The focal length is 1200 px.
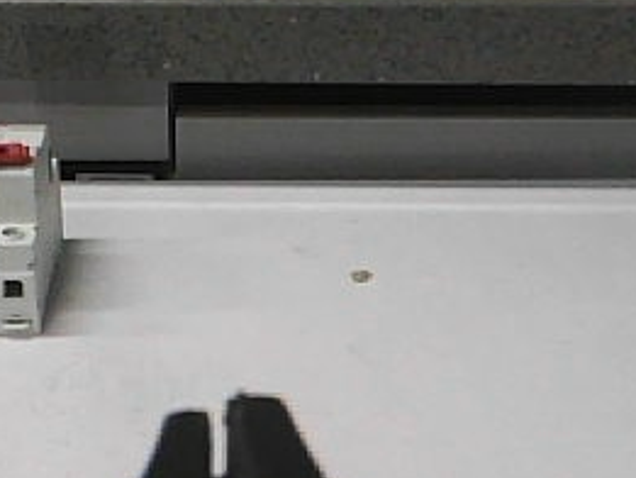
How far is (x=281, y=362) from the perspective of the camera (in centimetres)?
46.1

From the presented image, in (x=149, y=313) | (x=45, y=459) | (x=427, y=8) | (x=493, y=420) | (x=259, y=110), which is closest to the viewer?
(x=45, y=459)

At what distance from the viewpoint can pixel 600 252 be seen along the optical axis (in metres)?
0.546

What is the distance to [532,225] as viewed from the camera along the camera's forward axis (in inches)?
22.22

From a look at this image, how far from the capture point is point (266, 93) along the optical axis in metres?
0.588

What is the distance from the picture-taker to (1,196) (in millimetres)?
453

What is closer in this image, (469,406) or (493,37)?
(469,406)

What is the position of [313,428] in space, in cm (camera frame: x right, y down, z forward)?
(-0.2, 6.6, 42.8)

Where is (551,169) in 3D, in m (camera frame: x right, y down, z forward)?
(0.115, -0.035, 0.605)

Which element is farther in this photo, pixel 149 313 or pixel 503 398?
pixel 149 313

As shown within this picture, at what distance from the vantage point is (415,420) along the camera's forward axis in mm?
433

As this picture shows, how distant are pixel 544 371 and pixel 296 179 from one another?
0.597ft

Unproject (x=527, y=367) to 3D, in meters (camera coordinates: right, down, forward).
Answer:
(0.079, 0.048, 0.467)

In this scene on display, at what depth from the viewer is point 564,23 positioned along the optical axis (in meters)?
0.545

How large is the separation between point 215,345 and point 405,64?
0.547 feet

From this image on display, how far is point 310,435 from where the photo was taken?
0.423 meters

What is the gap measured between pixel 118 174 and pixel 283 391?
0.641ft

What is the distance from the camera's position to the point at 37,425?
0.422 metres

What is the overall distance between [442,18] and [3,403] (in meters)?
0.256

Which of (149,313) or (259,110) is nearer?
(149,313)

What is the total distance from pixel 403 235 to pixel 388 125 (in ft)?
0.206

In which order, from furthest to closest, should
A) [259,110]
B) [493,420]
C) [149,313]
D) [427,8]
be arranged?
1. [259,110]
2. [427,8]
3. [149,313]
4. [493,420]

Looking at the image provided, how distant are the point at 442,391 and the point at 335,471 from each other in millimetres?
62
